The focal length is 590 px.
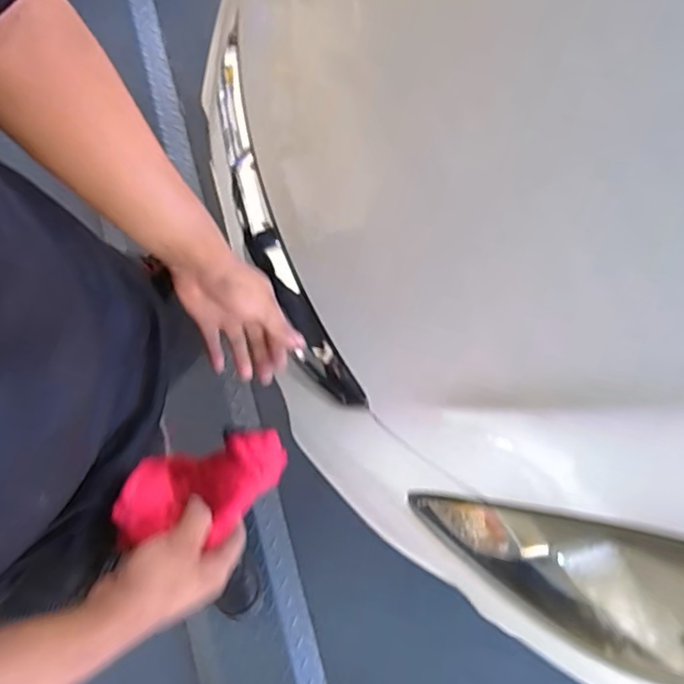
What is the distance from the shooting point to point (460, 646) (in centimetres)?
127.9

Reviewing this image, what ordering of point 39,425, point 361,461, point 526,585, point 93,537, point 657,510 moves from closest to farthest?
point 39,425, point 93,537, point 657,510, point 526,585, point 361,461

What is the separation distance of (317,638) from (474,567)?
65.0cm

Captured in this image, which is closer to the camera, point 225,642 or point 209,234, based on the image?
point 209,234

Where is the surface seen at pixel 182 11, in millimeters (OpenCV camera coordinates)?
(-434, -899, 1607)

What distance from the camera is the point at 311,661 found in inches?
48.34

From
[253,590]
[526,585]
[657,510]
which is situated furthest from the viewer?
[253,590]

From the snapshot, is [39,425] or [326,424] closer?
[39,425]

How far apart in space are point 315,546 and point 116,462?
87.6cm

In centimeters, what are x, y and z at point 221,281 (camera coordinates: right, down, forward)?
(-10.7, -5.3, 52.3)

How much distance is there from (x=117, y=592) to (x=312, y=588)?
35.68 inches

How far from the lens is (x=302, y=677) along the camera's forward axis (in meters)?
1.212

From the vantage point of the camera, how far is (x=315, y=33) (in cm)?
114.6

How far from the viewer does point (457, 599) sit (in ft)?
4.192

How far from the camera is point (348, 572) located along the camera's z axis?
1.283m

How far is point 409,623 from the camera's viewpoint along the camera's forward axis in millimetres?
1265

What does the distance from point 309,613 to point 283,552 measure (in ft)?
0.456

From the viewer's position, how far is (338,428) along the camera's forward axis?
799 millimetres

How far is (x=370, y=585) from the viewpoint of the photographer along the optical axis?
4.193 feet

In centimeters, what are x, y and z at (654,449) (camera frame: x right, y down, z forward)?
(29.3, 10.1, 55.5)

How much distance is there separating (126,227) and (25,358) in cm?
20.6

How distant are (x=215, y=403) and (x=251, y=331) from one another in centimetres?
68.1

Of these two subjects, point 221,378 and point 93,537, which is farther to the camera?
point 221,378
